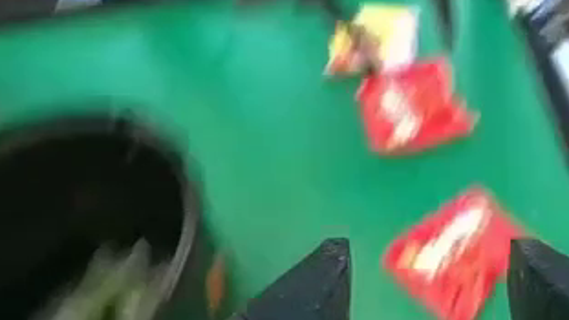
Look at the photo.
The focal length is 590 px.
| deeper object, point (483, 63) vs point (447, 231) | point (483, 63) |
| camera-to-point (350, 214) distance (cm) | 40.5 |
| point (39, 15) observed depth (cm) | 65.6 |
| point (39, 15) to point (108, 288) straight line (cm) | 38.8 |
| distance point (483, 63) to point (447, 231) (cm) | 17.0 |
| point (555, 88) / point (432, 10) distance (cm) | 14.2 |
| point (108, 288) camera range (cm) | 38.2 |
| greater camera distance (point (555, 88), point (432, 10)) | point (432, 10) |
